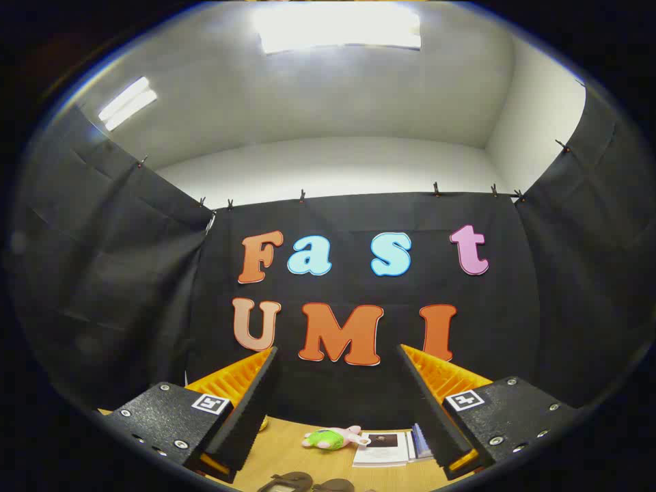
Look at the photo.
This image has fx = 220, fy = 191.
How much farther away does the surface at column 328, row 141 sit than the surface at column 298, row 209? Round it. -> 1.1 m.
Depth comparison between the surface at column 184, row 219 and the surface at column 331, row 263: which is farther? -> The surface at column 184, row 219.
Using depth, how far is the surface at column 328, row 141 from the surface at column 294, row 123? Round it. -> 0.5 m.
